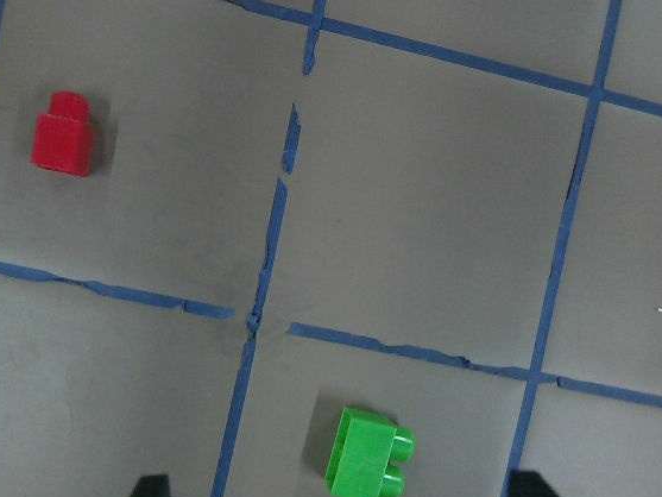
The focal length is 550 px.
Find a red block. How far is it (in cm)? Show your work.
Location: (63, 133)
Edge pixels: (58, 172), (70, 92)
Size in the image = sqrt((70 - 58)**2 + (172 - 92)**2) = 81 px
Real size ~ 6.0 cm
Distance from the camera = focal length * real size / size in the image = 550 * 6.0 / 81 = 40.7 cm
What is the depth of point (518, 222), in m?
0.456
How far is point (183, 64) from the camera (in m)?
0.427
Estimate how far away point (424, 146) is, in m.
0.446
